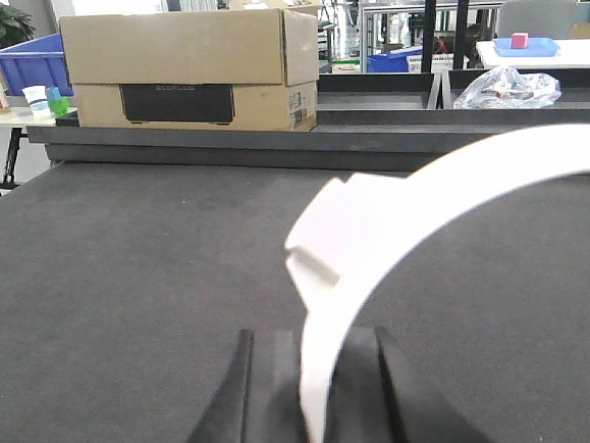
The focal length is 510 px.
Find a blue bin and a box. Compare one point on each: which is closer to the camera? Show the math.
Blue bin: at (35, 61), depth ≈ 169.0 cm
Box: at (171, 70), depth ≈ 99.1 cm
Depths: 99.1 < 169.0
Answer: box
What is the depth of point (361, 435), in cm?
8.1
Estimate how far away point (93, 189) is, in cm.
98.2
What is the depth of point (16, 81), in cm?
176.7
